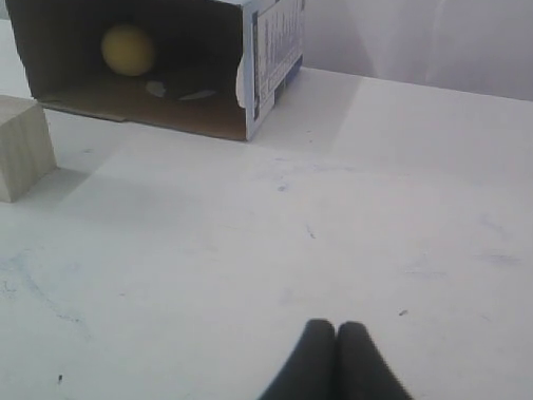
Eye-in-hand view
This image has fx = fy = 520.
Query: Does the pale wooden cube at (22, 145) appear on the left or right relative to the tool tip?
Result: Left
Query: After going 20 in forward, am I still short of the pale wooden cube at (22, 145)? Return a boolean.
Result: False
